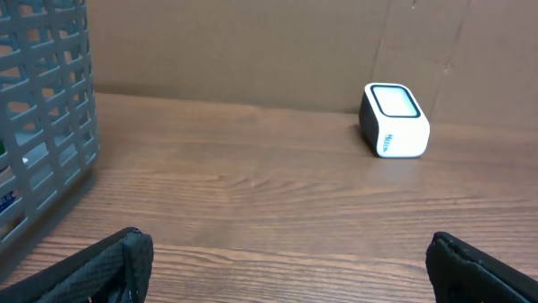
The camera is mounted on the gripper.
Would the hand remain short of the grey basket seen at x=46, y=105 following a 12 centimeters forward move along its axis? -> Yep
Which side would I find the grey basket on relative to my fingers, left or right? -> Left
